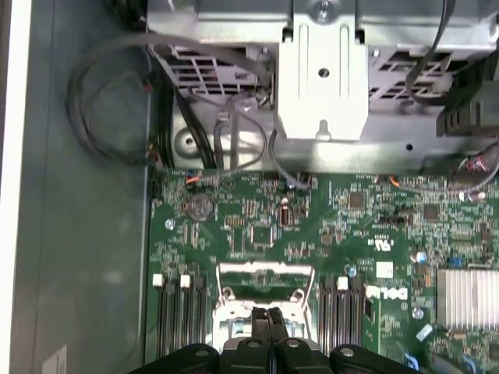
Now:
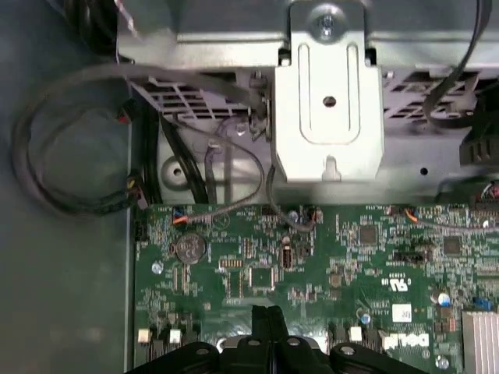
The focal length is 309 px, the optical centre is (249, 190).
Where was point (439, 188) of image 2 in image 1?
[422, 163]
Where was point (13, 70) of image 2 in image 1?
[69, 35]
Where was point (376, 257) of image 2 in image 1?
[363, 220]
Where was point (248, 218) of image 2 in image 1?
[251, 183]
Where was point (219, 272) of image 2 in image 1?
[224, 229]
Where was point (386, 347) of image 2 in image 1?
[368, 296]
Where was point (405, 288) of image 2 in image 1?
[388, 248]
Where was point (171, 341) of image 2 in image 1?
[182, 286]
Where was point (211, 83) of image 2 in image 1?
[225, 54]
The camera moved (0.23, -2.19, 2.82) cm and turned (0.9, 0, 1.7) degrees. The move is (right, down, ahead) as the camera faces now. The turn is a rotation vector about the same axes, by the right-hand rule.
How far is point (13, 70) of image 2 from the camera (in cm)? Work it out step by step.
Same point in image 1: (69, 35)
Lens distortion: small
Without the rotation = (69, 35) rotated by (-0.9, 0, -1.7) degrees = (66, 46)
Disparity in x = 66 - 13 = 53 px
Pixels from centre = 66 - 249 = -183 px
Depth = (focal length × move right - pixels from centre × move ahead) / disparity = (309 × 0.23 - (-183) × 2.82) / 53 = (71.07 - (-516.06)) / 53 = 587.13 / 53 = 11.1 cm
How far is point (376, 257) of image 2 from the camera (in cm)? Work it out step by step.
Same point in image 1: (363, 220)
Lens distortion: small
Without the rotation = (363, 220) rotated by (-0.9, 0, -1.7) degrees = (364, 222)
Disparity in y = 222 - 257 = -35 px
Pixels from centre = 222 - 190 = 32 px
Depth = (focal length × move down - pixels from centre × move ahead) / disparity = (309 × (-2.19) - 32 × 2.82) / (-35) = (-676.71 - 90.24) / (-35) = -766.95 / (-35) = 21.9 cm
